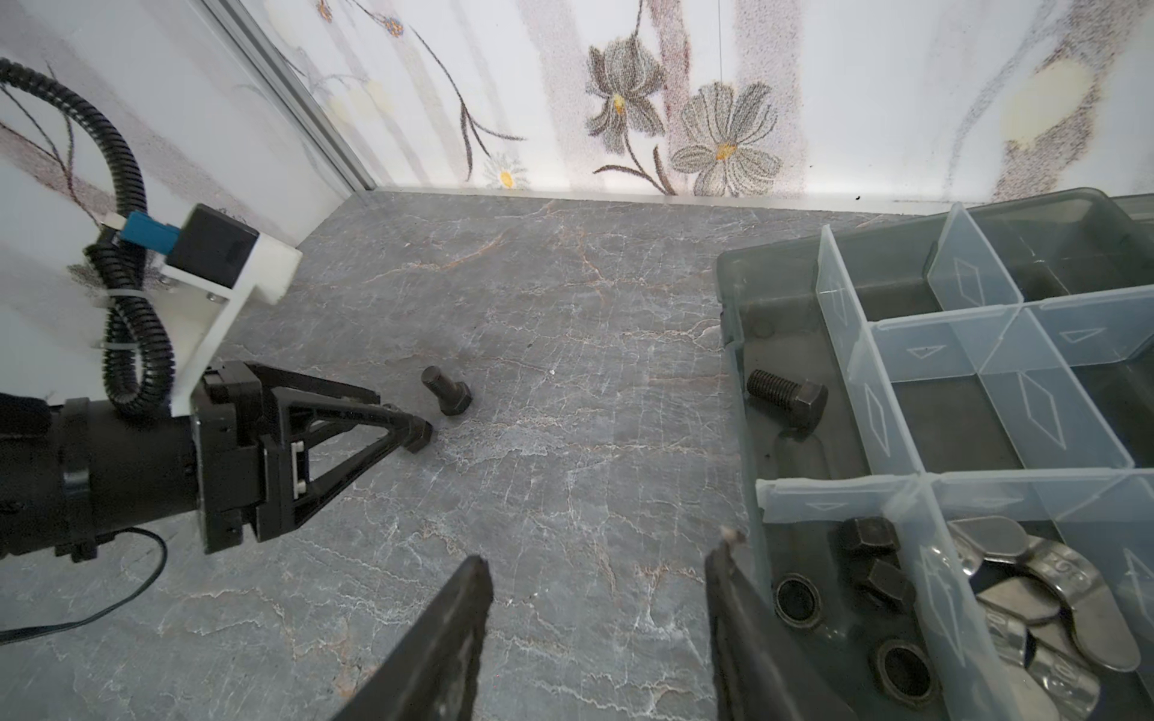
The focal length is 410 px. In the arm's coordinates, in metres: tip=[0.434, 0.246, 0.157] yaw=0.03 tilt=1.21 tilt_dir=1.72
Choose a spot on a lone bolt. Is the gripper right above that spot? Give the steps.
Lone bolt: pixel (786, 397)
Going straight down, the gripper lands at: (679, 655)
Error right in the picture ≈ 0.080 m
Error up in the picture ≈ 0.108 m
Picture right, in the arm's axes = (cos(yaw), sin(yaw)) = (cos(0.03), sin(0.03)) = (1.000, 0.030)
Picture up, in the arm's axes = (-sin(yaw), cos(yaw)) = (-0.030, 1.000)
Move = error right × picture right + error up × picture up = 0.080 × (1.000, 0.030) + 0.108 × (-0.030, 1.000) = (0.077, 0.110) m
Target = tip + move = (0.434, 0.246) + (0.077, 0.110) = (0.511, 0.356) m
Distance to move = √(0.077² + 0.110²) = 0.134 m
Lined up (within 0.02 m)? 0.134 ≥ 0.02, so no
